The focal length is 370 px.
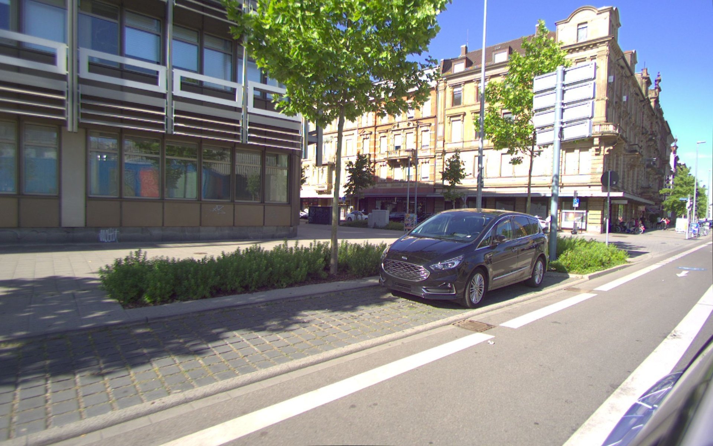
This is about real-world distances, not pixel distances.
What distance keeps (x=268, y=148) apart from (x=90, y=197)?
633 cm

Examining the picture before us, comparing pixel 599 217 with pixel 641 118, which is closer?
pixel 599 217

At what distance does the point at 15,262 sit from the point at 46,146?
15.6 feet

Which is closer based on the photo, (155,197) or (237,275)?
(237,275)

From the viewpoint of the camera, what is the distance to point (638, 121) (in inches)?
1686

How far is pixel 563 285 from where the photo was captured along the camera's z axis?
27.5 feet

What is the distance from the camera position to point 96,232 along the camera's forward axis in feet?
38.9

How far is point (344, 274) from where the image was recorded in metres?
8.10

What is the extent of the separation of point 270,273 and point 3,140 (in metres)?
9.74

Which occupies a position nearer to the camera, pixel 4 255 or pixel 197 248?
pixel 4 255

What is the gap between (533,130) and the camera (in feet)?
45.8

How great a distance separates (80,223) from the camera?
11.5m

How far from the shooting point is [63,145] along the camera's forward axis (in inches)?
443

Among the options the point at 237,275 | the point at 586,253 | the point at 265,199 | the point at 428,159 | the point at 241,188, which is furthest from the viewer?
the point at 428,159

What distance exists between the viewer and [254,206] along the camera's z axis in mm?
14871

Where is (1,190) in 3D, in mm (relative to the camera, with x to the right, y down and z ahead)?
(-10217, -808, 10742)

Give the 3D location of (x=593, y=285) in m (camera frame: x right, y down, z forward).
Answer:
(5.61, 1.49, 8.55)

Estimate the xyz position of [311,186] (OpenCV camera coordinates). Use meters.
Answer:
(-6.19, -4.70, 56.54)

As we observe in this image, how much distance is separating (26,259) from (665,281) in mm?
15043

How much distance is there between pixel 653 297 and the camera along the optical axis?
717cm

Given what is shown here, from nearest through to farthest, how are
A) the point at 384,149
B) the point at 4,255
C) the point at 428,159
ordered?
1. the point at 4,255
2. the point at 428,159
3. the point at 384,149

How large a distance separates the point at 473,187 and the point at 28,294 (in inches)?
1523

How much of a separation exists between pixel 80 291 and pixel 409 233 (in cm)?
581
